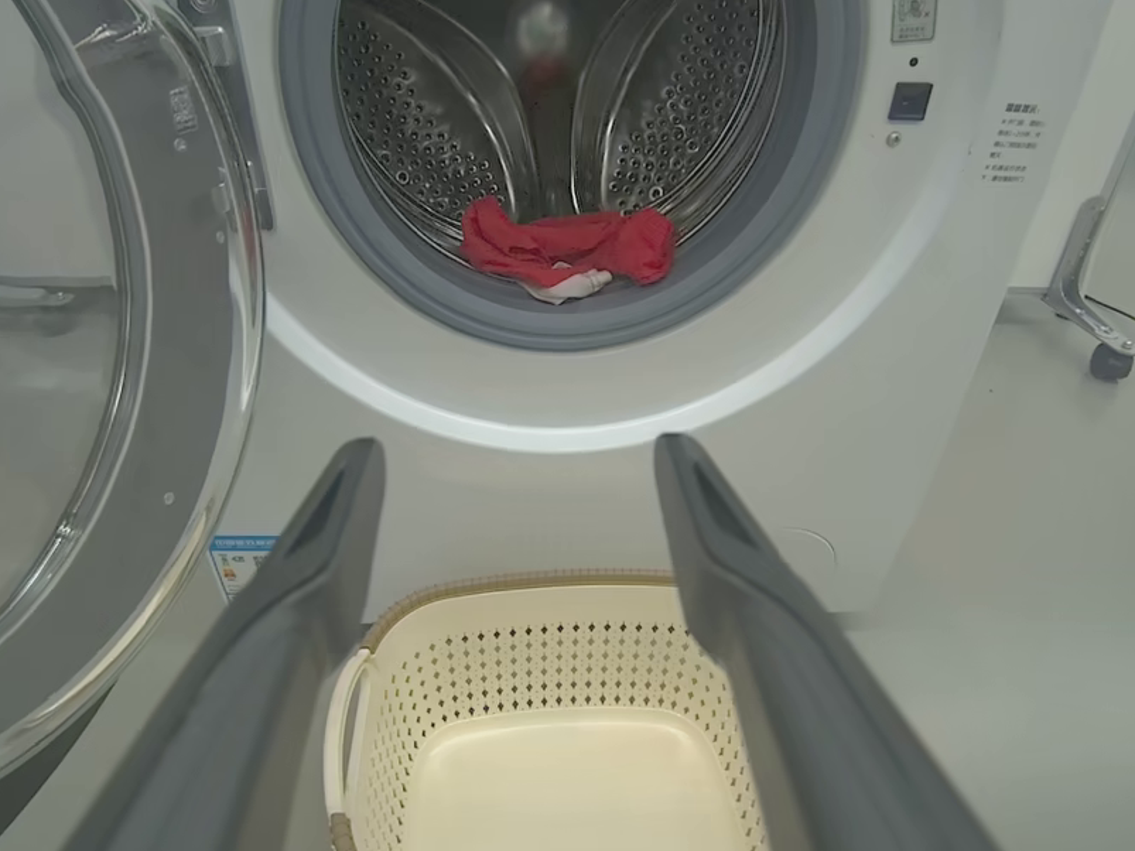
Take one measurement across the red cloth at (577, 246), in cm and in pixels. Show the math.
Physical size ≈ 14.6 cm
Opposite edges: (464, 238), (672, 253)
Apparent size = sqrt((672 - 464)^2 + (253 - 238)^2) = 209 px
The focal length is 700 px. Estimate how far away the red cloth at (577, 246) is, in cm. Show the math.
Depth = focal length * physical size / apparent size = 700 * 14.6 / 209 = 48.9 cm
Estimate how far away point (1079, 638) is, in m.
0.588
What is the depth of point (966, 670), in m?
0.560
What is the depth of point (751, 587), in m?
0.072
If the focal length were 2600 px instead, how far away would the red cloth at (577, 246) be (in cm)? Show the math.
Depth = focal length * physical size / apparent size = 2600 * 14.6 / 209 = 181.6 cm
